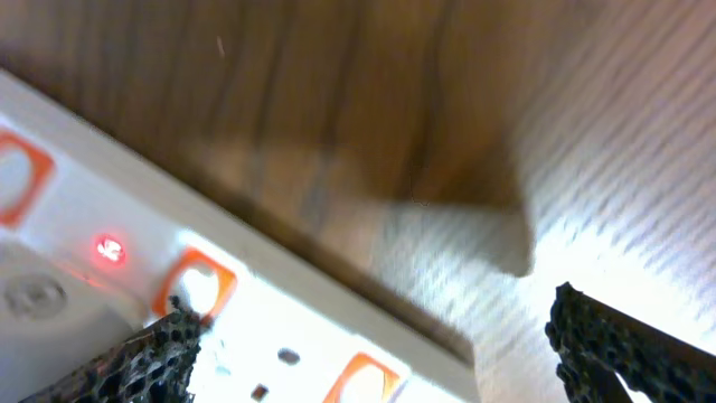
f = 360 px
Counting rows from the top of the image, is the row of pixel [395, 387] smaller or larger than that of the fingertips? larger
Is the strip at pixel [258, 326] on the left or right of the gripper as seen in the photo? left
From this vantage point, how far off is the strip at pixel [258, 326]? 9.7 centimetres
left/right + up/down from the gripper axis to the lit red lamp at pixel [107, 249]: left: 6.4 centimetres and up: 2.0 centimetres
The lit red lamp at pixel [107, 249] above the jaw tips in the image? yes
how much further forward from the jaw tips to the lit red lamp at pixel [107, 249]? 0.8 centimetres
